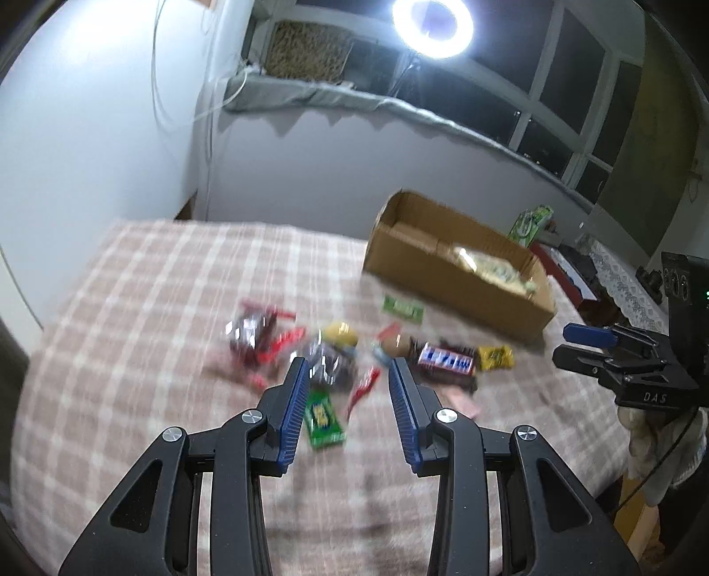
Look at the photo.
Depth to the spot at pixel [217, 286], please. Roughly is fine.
26 cm.

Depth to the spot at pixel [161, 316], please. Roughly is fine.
21 cm.

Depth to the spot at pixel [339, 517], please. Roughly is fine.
13 cm.

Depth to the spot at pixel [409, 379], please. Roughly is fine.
10 cm.

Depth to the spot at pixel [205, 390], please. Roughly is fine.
18 cm.

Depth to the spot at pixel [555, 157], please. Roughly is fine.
142 cm.

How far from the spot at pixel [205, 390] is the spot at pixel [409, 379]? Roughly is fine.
16 cm.

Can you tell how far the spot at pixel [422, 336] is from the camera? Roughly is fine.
28 cm.

